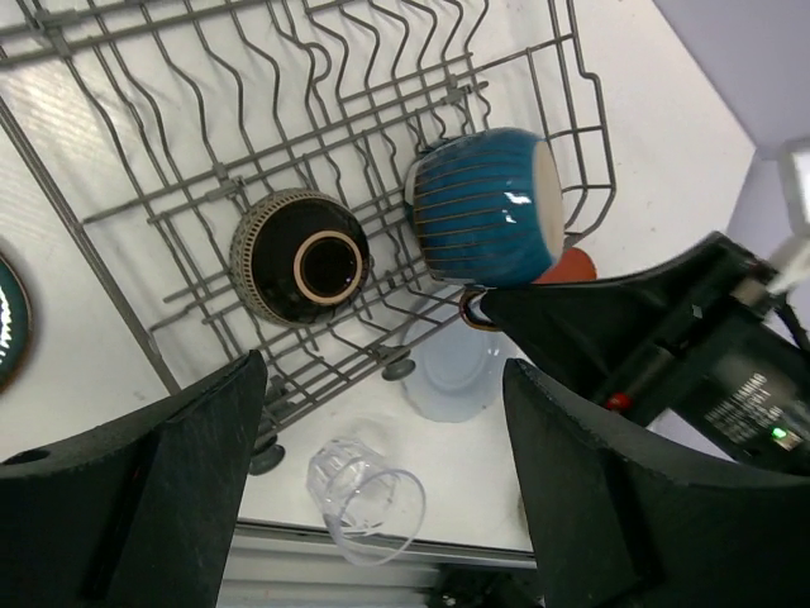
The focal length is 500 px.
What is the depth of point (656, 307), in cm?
22.1
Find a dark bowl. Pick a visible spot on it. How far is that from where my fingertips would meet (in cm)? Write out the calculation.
Where the fingertips would meet: at (383, 366), depth ≈ 14.9 cm
Dark bowl: at (299, 247), depth ≈ 34.7 cm
Forward = object depth - fingertip depth = 34.7 - 14.9 = 19.8 cm
Right of the fingertips ≈ -6.7 cm
Down from the fingertips ≈ -5.9 cm
Total distance = √(forward² + right² + down²) = √(19.8² + (-6.7)² + (-5.9)²) = 21.7 cm
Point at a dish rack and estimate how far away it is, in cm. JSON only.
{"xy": [156, 117], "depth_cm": 32.2}
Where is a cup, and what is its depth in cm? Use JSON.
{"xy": [370, 500], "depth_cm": 49.9}
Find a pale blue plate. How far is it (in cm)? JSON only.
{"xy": [453, 383], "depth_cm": 52.3}
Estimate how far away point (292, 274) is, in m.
0.35
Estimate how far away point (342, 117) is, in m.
0.42
